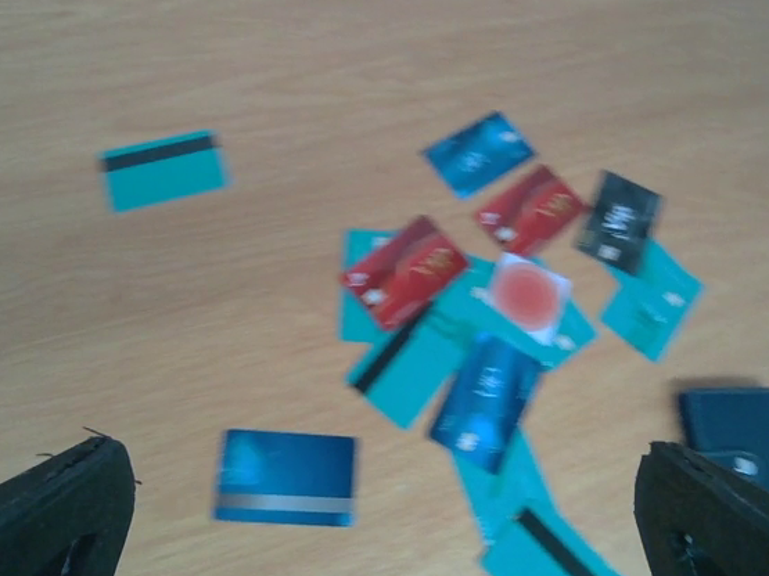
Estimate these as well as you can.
With left and right reversed by mistake, which of the blue card located at 279,477 or the teal card located at 498,495 would be picked as 'the one on the right'?
The blue card
Suppose each object is pasted where the other one was. Is the blue card located at 279,477 now to the left or right of the teal card located at 498,495?
Right
